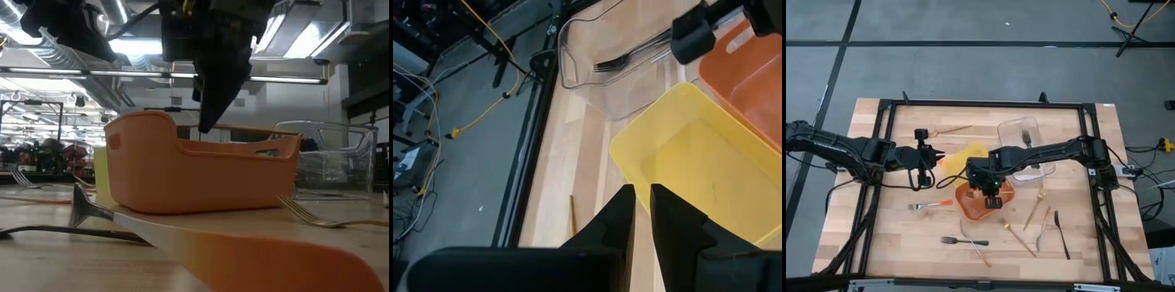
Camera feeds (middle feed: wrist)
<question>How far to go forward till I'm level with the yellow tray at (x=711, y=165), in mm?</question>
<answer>196</answer>
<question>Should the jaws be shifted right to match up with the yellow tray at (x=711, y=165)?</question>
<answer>Yep</answer>
